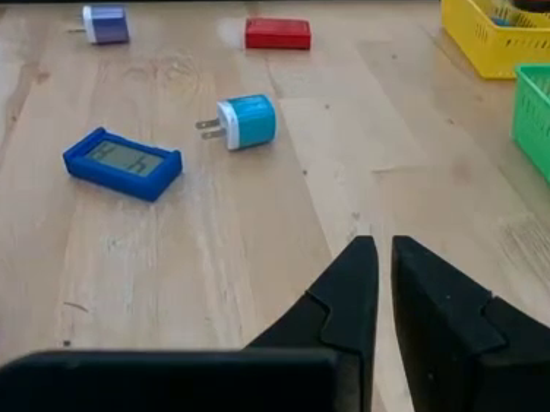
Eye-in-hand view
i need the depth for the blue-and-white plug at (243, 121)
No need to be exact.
I'd estimate 32 centimetres.
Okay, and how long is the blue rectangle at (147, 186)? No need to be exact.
7 centimetres, roughly.
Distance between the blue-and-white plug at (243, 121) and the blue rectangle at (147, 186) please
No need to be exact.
roughly 8 centimetres
